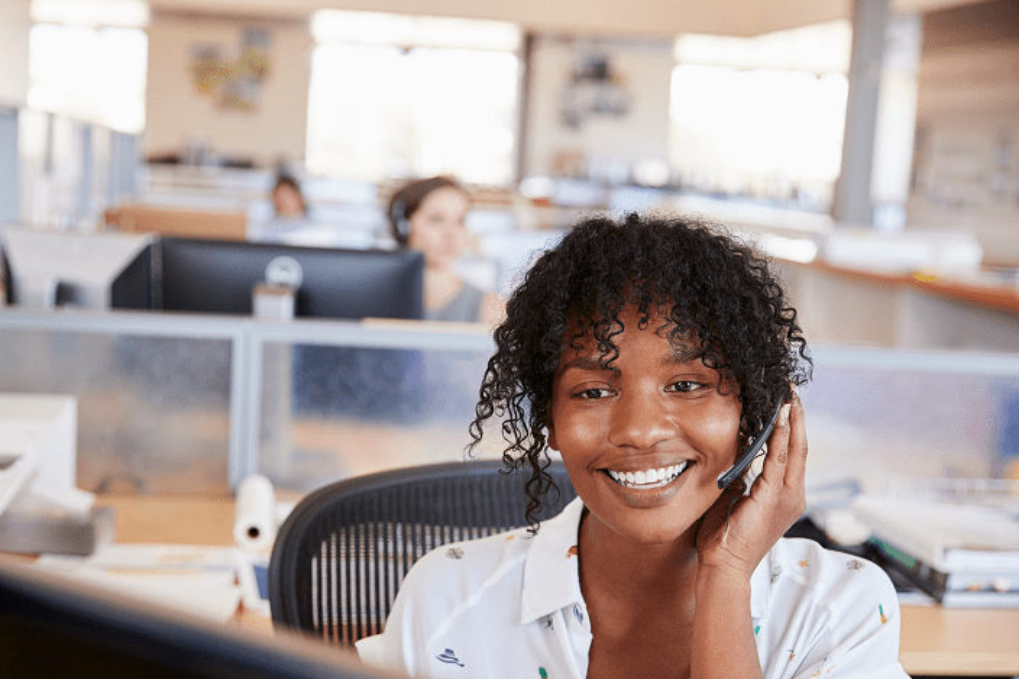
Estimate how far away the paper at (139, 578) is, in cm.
160.5
